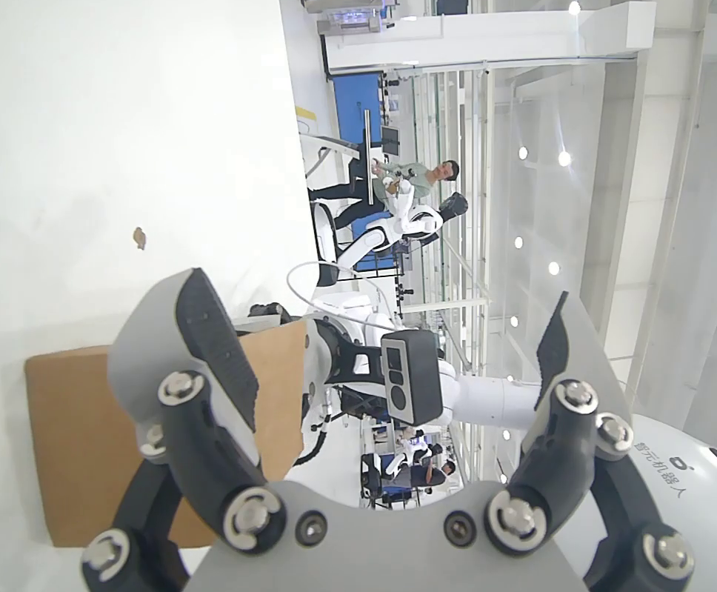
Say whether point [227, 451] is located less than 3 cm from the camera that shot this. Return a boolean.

False

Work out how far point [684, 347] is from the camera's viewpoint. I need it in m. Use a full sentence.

Point [684, 347] lies at roughly 4.279 m from the camera.

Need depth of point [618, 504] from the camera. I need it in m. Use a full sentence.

Looking through the camera, point [618, 504] is about 0.066 m away.

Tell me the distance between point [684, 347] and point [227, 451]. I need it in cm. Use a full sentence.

Measured in 3D, the distance from point [684, 347] to point [227, 451] is 610.8 cm.

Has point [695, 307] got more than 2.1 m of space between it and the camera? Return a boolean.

True

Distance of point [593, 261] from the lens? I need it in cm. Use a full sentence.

The z-distance from the camera to point [593, 261] is 519.1 cm.

